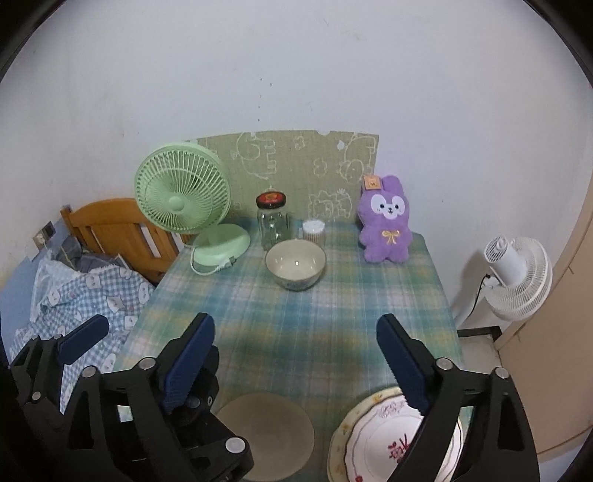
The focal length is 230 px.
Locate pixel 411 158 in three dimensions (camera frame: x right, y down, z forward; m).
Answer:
(0.306, -0.250, 0.506)

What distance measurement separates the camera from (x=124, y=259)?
88.5 centimetres

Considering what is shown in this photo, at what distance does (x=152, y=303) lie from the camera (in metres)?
0.467

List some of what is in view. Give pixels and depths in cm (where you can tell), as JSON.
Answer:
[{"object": "plain beige plate", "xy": [272, 434], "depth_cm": 22.4}, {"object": "white floor fan", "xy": [519, 278]}, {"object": "cream bowl", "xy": [296, 263], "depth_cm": 50.8}, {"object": "purple plush rabbit", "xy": [387, 223], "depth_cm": 50.6}, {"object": "green desk fan", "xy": [184, 193], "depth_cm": 38.3}, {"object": "red lid", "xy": [271, 199], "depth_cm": 52.3}]

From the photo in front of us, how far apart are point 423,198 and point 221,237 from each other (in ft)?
1.927

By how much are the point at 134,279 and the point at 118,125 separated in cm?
64.1

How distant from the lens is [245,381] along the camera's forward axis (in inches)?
13.34

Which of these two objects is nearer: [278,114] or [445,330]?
[445,330]

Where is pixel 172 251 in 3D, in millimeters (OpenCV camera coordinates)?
(-485, -7, 812)

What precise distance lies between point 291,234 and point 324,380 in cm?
40.3

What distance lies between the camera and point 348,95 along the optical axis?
1.419 feet

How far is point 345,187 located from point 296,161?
15.1cm

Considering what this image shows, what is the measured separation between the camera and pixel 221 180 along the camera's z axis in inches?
15.95

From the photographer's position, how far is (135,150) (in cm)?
56.3

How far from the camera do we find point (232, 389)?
32.7cm

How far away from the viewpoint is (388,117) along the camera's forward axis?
0.449 metres

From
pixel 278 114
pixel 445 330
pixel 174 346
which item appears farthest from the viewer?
pixel 278 114

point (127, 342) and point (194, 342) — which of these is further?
point (127, 342)
